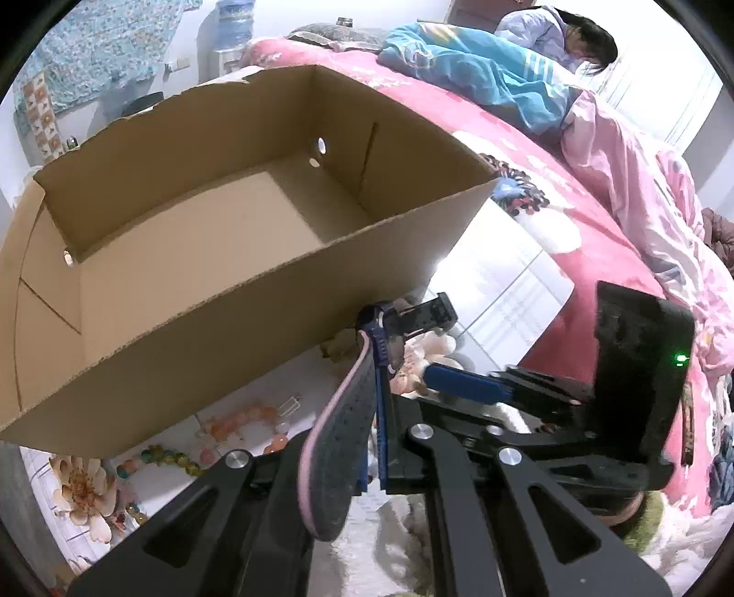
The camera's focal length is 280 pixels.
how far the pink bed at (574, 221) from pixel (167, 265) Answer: 471mm
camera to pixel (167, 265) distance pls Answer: 190mm
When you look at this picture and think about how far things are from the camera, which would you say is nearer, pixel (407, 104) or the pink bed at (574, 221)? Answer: the pink bed at (574, 221)
